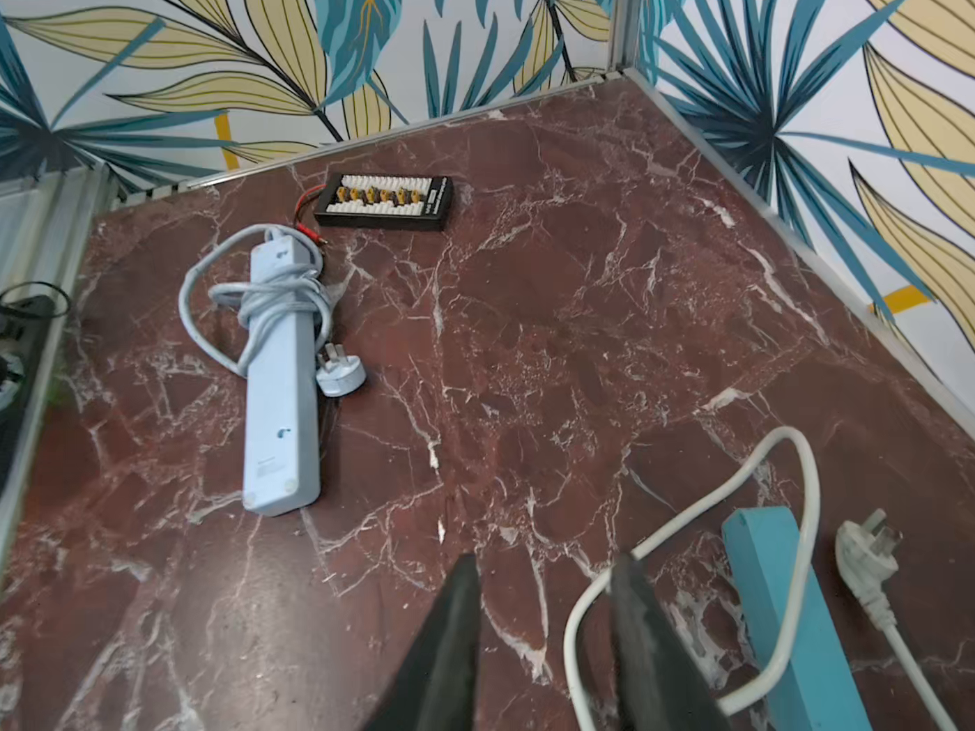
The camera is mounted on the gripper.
For alignment with the teal power strip seen at (815,697), how should the TCP move across and up or down in its own frame? No need to be exact.
0.14 m to the right, 0.19 m down
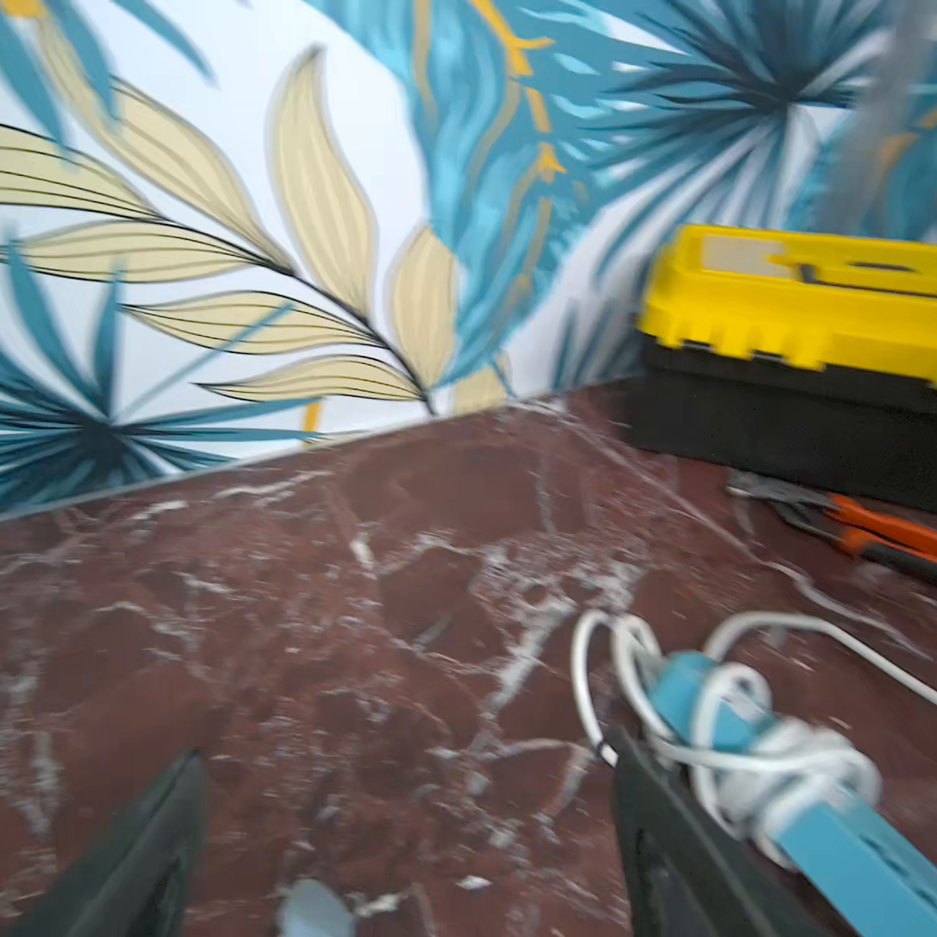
For alignment with the teal power strip seen at (874,876), how should the TCP move across and up or down in its own frame? No need to be exact.
0.21 m to the right, 0.17 m down
